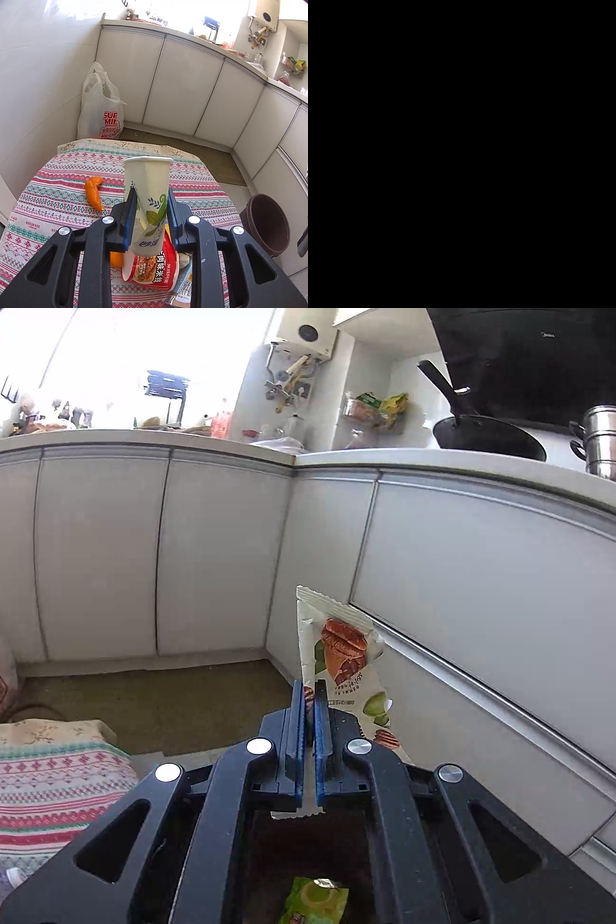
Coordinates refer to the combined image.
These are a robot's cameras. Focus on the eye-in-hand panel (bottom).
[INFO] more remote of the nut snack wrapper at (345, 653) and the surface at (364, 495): the surface at (364, 495)
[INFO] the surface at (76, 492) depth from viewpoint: 21.4 in
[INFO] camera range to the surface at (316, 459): 28.9 in
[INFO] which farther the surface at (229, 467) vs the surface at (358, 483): the surface at (229, 467)
